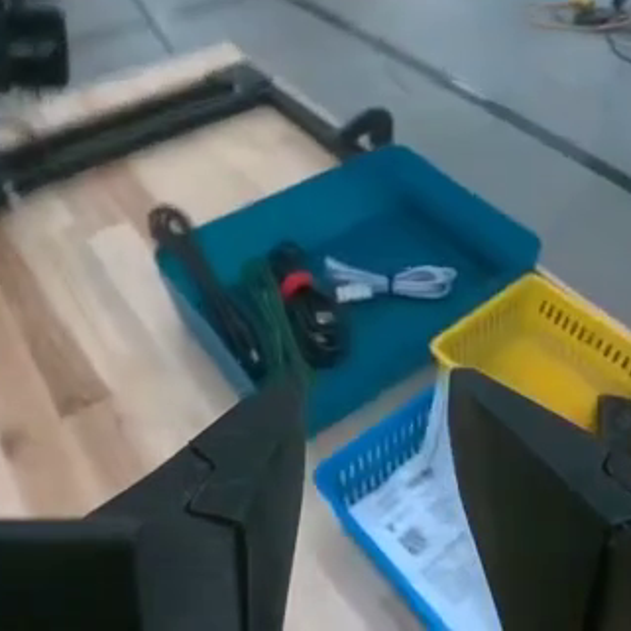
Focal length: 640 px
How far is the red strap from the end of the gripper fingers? about 414 mm
